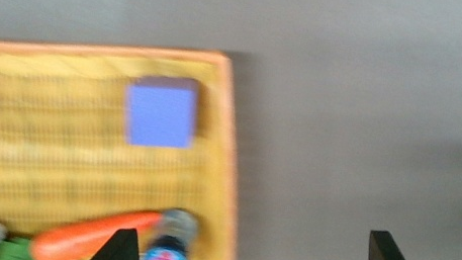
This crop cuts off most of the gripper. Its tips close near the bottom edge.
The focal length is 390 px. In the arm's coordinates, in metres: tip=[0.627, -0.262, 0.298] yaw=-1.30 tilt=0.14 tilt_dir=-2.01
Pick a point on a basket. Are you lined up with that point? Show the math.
Basket: at (44, 159)
Where the gripper would land: (242, 113)
Error right in the picture ≈ -0.229 m
Error up in the picture ≈ -0.044 m
Picture right, in the arm's axes = (cos(yaw), sin(yaw)) = (cos(-1.30), sin(-1.30)) = (0.267, -0.964)
Picture up, in the arm's axes = (-sin(yaw), cos(yaw)) = (0.964, 0.267)
Move = error right × picture right + error up × picture up = -0.229 × (0.267, -0.964) + (-0.044) × (0.964, 0.267) = (-0.104, 0.209) m
New position = tip + move = (0.627, -0.262) + (-0.104, 0.209) = (0.523, -0.053) m
Length of the move = √((-0.104)² + 0.209²) = 0.233 m
Lined up (within 0.02 m)? 0.233 ≥ 0.02, so no
